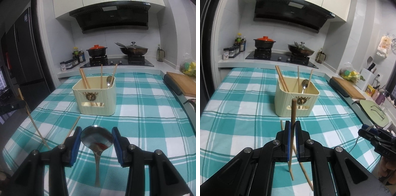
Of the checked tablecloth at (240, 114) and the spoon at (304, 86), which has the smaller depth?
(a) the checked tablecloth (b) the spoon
a
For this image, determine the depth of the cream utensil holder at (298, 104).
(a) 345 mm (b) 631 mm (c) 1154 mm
a
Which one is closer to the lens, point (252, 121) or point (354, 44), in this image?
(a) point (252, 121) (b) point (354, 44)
a
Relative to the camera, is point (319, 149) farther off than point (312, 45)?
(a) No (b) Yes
a
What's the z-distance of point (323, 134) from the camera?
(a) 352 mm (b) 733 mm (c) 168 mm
a
